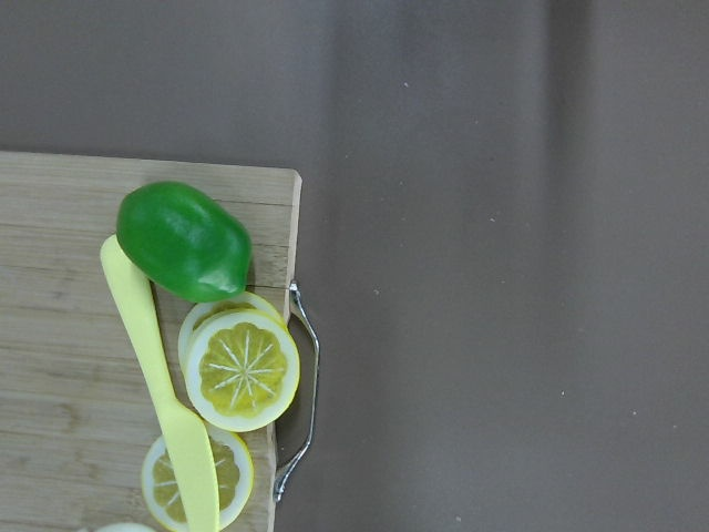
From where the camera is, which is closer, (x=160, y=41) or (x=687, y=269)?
(x=687, y=269)

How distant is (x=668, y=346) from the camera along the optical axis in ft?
0.918

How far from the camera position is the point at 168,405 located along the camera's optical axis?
0.264m

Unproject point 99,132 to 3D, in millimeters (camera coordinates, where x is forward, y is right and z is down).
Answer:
(302, -151, -78)

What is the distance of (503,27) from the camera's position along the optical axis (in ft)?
0.968

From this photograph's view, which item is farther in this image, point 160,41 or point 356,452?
point 160,41

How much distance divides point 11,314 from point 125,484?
0.369ft

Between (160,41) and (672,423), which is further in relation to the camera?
(160,41)

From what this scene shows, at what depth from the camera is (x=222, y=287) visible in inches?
9.50

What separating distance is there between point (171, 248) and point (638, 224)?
0.247m

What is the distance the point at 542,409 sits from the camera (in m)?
0.281

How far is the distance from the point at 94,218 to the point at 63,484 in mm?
145

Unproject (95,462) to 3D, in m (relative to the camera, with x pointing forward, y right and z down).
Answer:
(0.275, -0.140, 0.107)

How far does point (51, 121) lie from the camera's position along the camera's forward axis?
30.4cm

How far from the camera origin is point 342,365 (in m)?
0.287

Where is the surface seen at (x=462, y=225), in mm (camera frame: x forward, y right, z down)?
(289, 60, -22)

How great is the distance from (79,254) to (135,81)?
10.7cm

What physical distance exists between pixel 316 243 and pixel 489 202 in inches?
3.96

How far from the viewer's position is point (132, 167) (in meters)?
0.283

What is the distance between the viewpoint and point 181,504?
0.264 meters
